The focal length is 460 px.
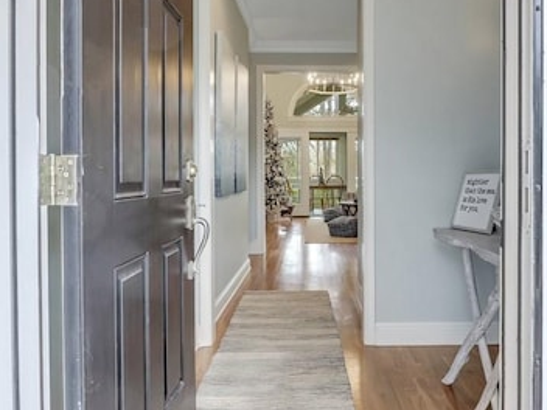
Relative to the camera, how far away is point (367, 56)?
2.73 m

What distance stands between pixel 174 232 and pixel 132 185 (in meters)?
0.37

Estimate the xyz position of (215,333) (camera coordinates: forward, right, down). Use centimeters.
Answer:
(306, -35, 80)

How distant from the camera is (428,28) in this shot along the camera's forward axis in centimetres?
267

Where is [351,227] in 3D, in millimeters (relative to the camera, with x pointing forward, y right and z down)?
(7570, 1316, 358)

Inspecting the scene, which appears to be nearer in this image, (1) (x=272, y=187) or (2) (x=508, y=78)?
(2) (x=508, y=78)

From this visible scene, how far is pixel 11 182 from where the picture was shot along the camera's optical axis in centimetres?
90

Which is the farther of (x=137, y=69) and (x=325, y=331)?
(x=325, y=331)

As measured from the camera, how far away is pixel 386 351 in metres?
2.72

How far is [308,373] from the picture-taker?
8.06ft

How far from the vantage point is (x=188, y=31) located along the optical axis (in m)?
1.71

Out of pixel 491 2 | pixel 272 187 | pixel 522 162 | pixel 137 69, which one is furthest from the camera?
pixel 272 187

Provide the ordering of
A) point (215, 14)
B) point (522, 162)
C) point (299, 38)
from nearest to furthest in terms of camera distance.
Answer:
point (522, 162)
point (215, 14)
point (299, 38)

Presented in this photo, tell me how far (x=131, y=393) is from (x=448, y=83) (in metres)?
2.35

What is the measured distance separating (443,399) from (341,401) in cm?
48

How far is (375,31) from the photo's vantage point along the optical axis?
8.87 feet

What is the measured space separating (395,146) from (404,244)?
596mm

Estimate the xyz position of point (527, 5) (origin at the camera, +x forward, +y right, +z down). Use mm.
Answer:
(800, 475, -373)

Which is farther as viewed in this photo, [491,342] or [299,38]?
[299,38]

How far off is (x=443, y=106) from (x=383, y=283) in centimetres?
114

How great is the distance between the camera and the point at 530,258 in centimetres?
83

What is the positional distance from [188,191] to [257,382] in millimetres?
1156

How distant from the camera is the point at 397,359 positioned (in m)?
2.61
